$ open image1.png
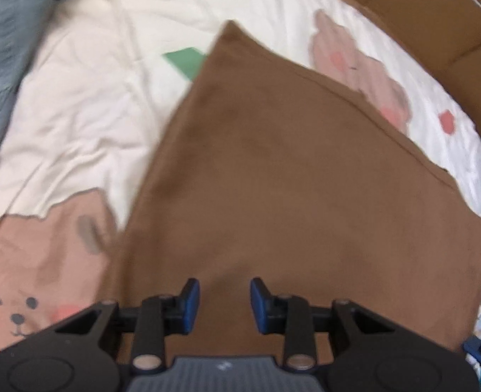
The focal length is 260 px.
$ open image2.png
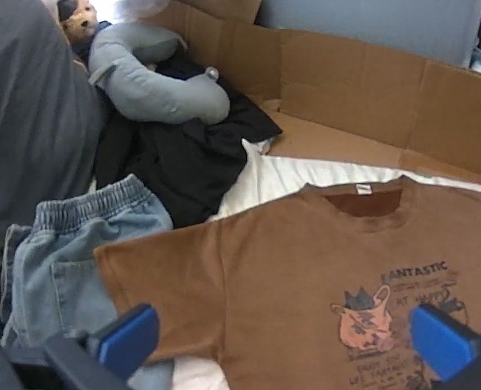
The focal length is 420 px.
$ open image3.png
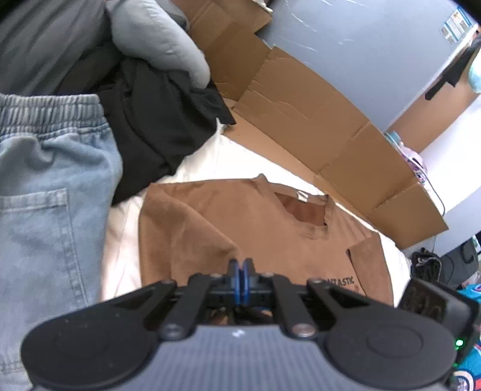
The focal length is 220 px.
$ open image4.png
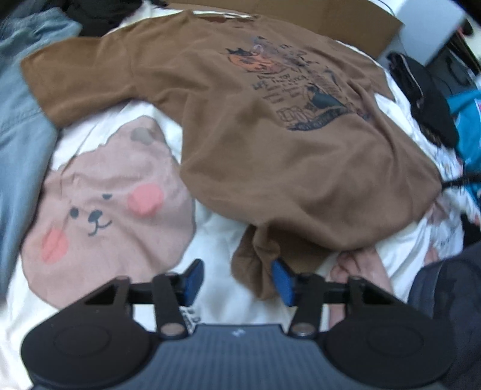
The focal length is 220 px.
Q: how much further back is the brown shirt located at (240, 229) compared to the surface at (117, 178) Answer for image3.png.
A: 4.8 inches
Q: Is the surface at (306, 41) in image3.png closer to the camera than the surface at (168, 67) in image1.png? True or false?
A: false
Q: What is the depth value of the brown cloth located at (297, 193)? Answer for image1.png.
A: 8.9 inches
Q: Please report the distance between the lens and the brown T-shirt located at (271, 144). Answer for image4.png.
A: 9.4 inches
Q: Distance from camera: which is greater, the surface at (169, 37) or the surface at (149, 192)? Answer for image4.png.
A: the surface at (169, 37)
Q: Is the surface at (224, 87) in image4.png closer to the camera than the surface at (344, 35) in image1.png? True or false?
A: true
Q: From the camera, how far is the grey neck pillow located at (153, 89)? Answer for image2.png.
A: 26.4 inches
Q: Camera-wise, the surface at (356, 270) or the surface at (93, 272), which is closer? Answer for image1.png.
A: the surface at (93, 272)
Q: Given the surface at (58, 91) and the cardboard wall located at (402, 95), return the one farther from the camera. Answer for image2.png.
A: the cardboard wall located at (402, 95)
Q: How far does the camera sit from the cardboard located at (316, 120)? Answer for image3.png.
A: 19.9 inches
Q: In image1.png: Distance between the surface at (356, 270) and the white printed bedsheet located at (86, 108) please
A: 11.4 inches
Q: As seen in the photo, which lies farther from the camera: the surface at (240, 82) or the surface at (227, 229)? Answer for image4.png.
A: the surface at (240, 82)
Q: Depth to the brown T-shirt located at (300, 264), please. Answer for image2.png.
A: 24.5 inches
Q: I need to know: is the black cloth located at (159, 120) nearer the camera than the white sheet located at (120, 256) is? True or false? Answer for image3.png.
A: false
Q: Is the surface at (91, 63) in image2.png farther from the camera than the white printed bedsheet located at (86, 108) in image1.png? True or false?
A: true
